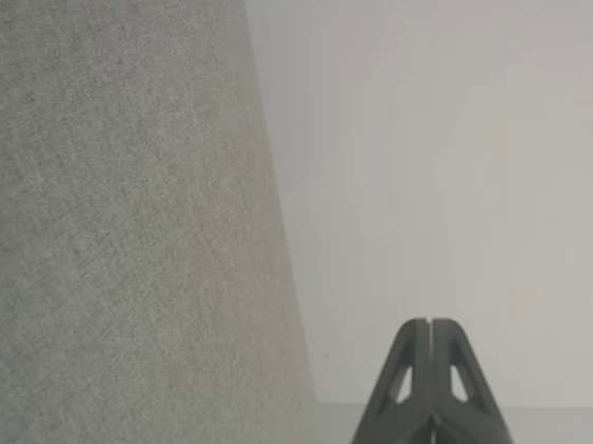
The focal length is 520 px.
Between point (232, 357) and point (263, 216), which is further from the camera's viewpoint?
point (263, 216)

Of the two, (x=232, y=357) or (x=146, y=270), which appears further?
(x=232, y=357)

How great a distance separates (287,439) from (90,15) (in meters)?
0.32

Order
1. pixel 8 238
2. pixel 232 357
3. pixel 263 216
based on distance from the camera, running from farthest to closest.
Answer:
pixel 263 216, pixel 232 357, pixel 8 238

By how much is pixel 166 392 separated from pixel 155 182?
9.5 centimetres

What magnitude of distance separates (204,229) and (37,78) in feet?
0.38

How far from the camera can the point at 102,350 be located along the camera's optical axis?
0.709 ft

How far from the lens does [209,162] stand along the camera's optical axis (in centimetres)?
29.9

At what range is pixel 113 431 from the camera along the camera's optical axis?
0.22 metres

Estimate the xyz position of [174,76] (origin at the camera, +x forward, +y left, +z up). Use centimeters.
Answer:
(27.3, 5.6, 6.9)

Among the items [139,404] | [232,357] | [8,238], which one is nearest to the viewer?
[8,238]

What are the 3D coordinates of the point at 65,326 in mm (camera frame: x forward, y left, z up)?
(200, 77, -36)

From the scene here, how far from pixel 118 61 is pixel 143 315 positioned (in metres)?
0.10

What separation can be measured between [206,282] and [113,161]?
89 millimetres

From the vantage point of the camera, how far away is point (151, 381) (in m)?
0.24

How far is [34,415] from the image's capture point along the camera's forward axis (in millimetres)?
187

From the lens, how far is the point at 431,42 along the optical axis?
1.583 feet

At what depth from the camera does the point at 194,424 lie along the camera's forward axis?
0.27 meters

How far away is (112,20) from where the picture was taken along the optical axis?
0.757ft

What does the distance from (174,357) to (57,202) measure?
0.09 m

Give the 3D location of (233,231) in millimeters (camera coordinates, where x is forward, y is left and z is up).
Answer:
(327, 36, -6)

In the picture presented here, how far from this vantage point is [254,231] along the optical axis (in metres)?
0.36

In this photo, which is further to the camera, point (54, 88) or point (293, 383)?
point (293, 383)
